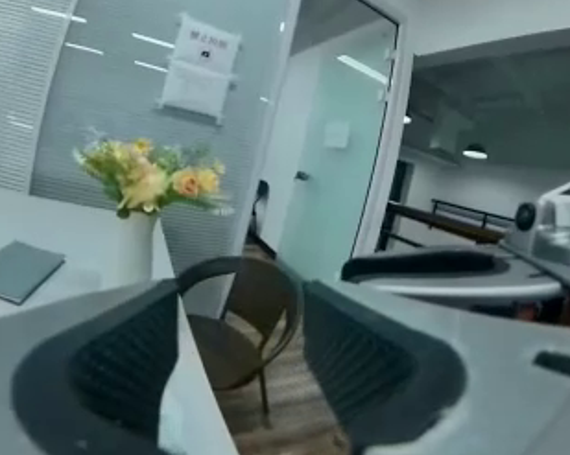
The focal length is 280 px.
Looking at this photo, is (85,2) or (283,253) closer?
(85,2)

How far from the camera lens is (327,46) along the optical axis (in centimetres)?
211.7

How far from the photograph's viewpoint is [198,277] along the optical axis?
47.74 inches

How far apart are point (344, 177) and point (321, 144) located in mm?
403

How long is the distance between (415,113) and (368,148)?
199.5 cm

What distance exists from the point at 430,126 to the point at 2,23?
4310 millimetres

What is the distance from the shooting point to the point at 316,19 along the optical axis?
1718mm

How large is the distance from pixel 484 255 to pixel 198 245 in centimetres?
141.3

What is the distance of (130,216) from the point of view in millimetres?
408

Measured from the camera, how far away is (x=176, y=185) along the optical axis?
36.7 cm

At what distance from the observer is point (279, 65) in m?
1.316

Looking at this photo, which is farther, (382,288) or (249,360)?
(249,360)

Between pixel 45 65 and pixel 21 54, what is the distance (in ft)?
0.431

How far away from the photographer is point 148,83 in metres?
1.052

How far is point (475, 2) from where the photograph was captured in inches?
51.32

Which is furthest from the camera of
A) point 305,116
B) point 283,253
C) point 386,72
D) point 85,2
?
point 283,253

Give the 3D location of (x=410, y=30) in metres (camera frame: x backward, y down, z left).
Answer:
(-1.681, -1.415, -1.010)

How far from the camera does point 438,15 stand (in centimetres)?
153.9

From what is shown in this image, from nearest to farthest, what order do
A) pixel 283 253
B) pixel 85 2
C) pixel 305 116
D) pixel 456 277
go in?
pixel 456 277 < pixel 85 2 < pixel 305 116 < pixel 283 253

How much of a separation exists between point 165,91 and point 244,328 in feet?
3.730

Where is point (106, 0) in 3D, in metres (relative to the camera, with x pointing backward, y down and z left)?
(-0.807, -0.973, 0.803)

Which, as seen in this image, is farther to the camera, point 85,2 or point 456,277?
point 85,2

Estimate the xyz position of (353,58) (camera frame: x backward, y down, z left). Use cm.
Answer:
(-199.0, -135.9, -60.5)
